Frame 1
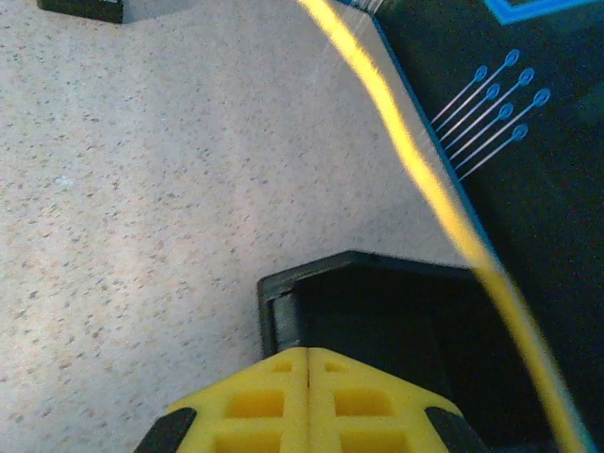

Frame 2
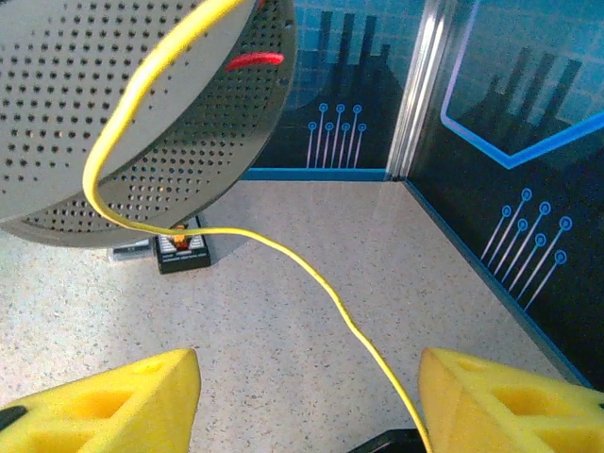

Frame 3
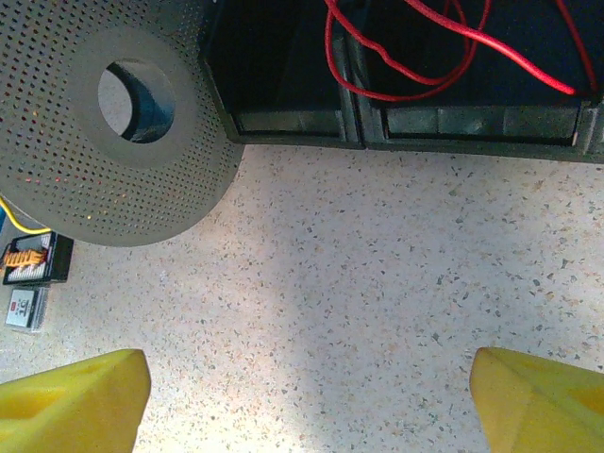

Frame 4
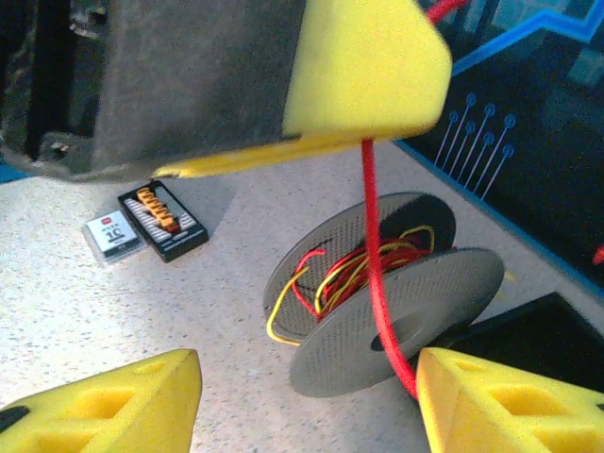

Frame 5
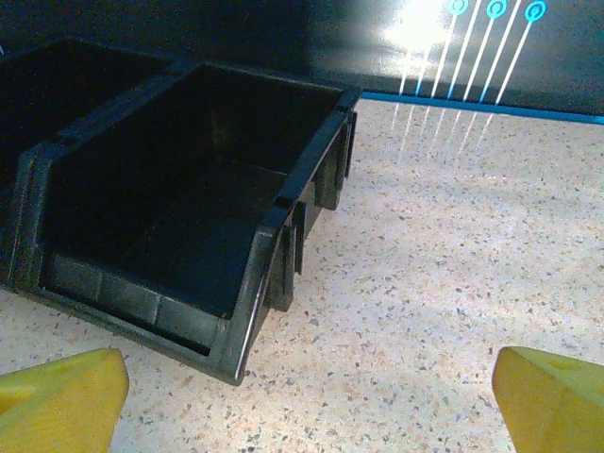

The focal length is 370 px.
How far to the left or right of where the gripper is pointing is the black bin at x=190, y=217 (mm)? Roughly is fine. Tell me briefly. 80 millimeters left or so.
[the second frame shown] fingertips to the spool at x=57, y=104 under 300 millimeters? Yes
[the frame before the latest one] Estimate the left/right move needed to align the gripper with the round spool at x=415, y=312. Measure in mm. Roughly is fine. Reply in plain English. 87 millimeters right to line up with the round spool at x=415, y=312.
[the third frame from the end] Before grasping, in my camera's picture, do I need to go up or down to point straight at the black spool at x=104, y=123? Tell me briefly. Up, in the image.
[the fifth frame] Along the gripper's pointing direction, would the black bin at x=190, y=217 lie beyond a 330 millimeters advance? No
